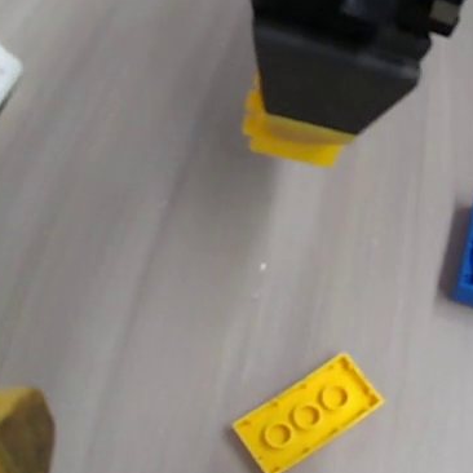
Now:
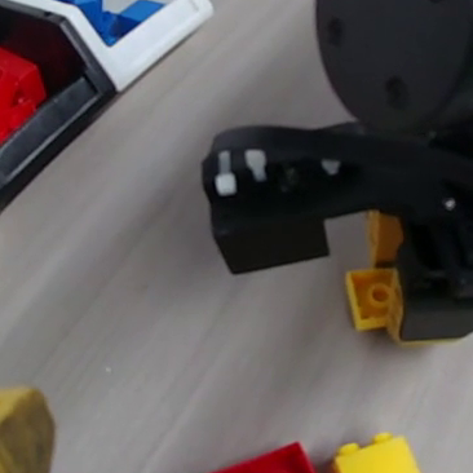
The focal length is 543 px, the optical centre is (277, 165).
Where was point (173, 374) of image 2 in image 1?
out of view
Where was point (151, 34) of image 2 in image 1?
out of view
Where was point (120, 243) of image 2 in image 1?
out of view
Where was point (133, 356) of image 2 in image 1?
out of view
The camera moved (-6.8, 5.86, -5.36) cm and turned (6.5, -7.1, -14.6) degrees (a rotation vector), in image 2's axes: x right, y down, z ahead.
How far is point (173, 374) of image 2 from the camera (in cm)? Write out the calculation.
Match in image 1: out of view, so can't triangulate
Depth by eye ~ 25.8 cm
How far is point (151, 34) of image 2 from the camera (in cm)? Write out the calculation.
Match in image 1: out of view, so can't triangulate
Depth by eye ~ 39.4 cm
